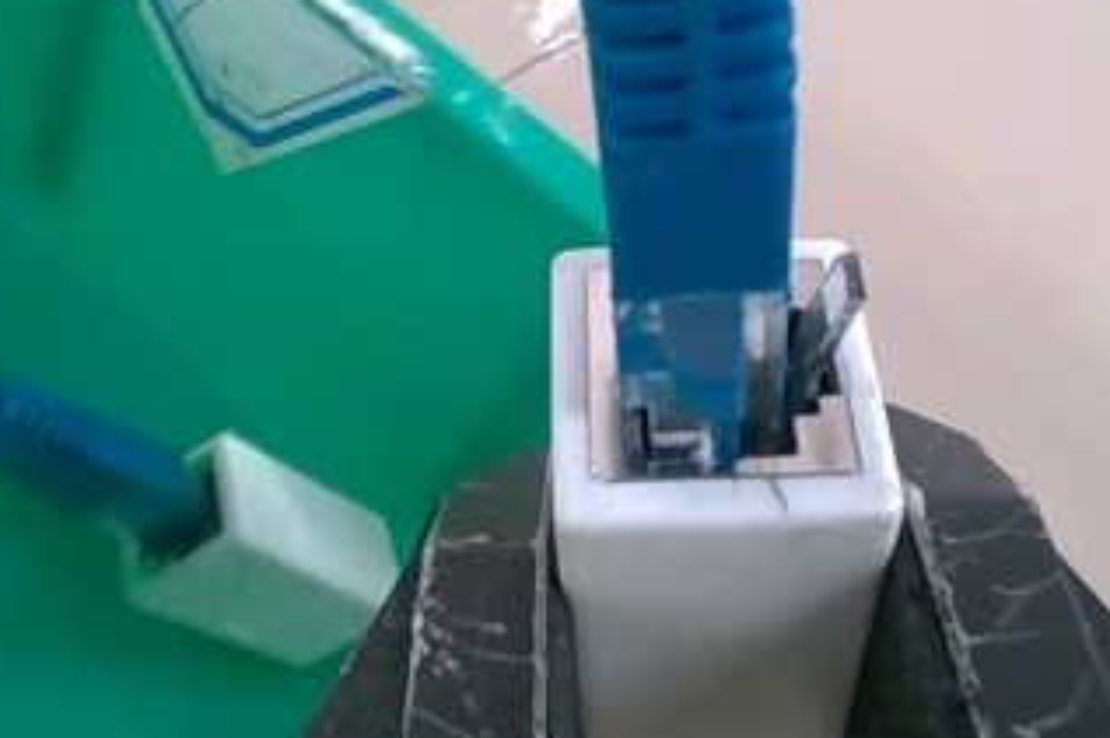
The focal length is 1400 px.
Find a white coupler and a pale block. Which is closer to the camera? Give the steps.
White coupler: pixel (723, 554), depth ≈ 7.4 cm
Pale block: pixel (257, 554), depth ≈ 17.7 cm
Compare the depths: 7.4 < 17.7
Closer to the camera: white coupler
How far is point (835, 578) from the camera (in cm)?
7.5
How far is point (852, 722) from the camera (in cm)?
8.1
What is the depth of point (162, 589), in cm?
18.4
